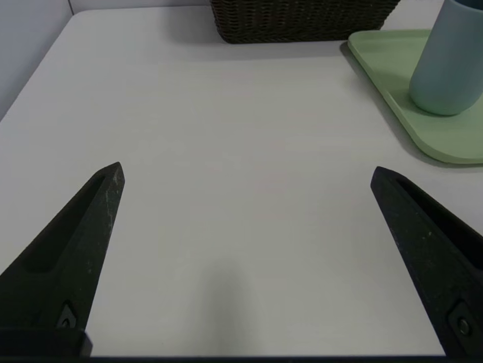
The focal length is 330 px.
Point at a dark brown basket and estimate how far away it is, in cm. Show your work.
Location: (252, 20)
Edge pixels: (215, 21), (384, 21)
Span in the image = 384 - 215 = 169 px
Real span ≈ 23.8 cm
Distance = focal length * real span / span in the image = 330 * 23.8 / 169 = 46.5 cm
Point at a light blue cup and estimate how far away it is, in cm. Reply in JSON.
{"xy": [480, 26], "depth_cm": 27.1}
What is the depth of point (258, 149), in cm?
31.4
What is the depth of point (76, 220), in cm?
8.9
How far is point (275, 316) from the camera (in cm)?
20.7
